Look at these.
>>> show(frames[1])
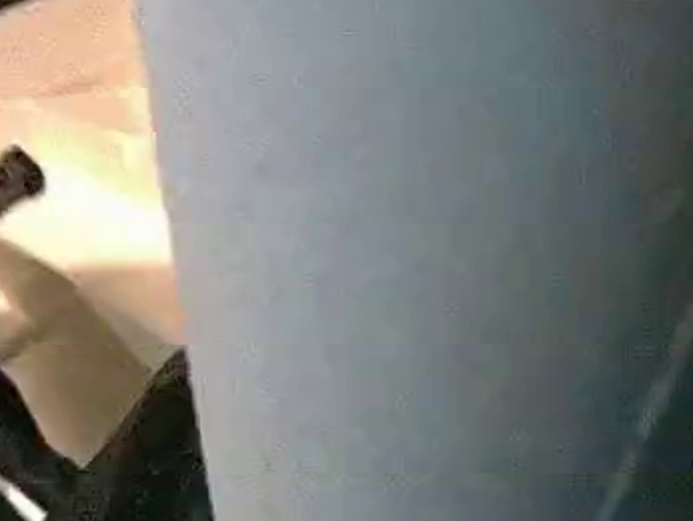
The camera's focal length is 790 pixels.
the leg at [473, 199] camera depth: 4 cm
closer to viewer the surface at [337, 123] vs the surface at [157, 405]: the surface at [337, 123]
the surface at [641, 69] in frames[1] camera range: 4 cm
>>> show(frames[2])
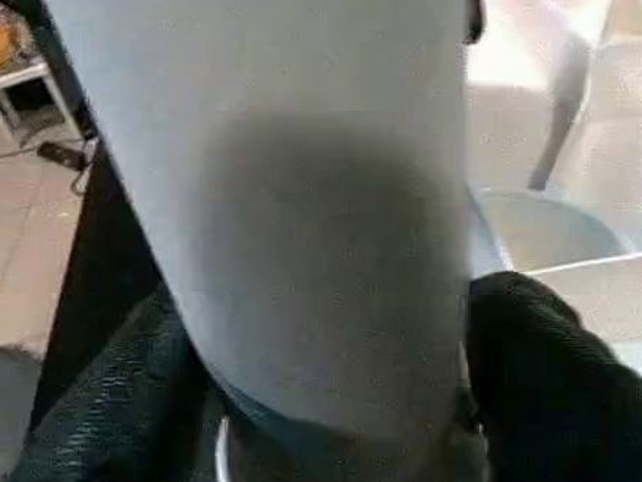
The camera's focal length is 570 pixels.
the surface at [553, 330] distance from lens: 8 cm
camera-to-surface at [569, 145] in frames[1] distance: 4 cm
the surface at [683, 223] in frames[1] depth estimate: 4 cm
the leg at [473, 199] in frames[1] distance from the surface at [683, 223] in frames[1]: 1 cm
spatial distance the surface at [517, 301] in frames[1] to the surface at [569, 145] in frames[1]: 1 cm
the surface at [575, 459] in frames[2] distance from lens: 7 cm
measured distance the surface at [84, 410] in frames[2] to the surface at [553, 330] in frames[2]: 7 cm
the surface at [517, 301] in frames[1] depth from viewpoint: 5 cm
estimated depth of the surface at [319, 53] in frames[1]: 4 cm
